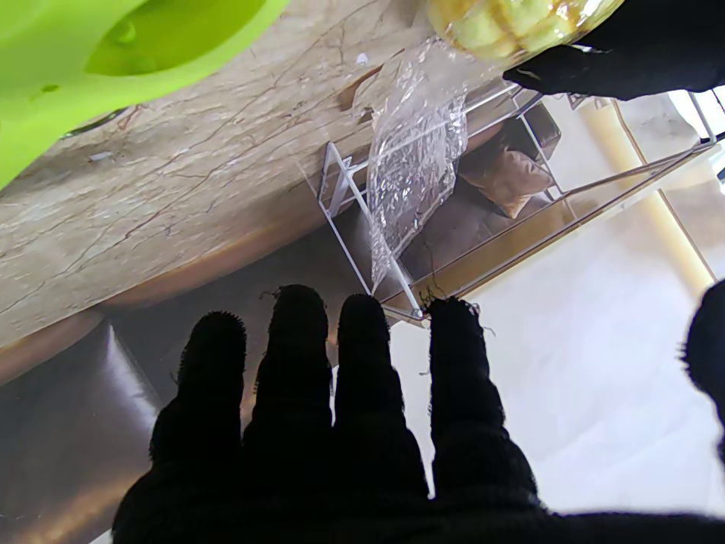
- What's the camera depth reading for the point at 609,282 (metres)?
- 0.927 metres.
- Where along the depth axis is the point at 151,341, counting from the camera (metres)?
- 0.502 metres.
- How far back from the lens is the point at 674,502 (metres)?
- 0.795 metres.
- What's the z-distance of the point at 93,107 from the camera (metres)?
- 0.110 metres.
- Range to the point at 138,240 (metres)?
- 0.342 metres.
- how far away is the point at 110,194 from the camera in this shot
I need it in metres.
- 0.232 metres.
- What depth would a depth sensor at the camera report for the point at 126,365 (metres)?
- 0.481 metres.
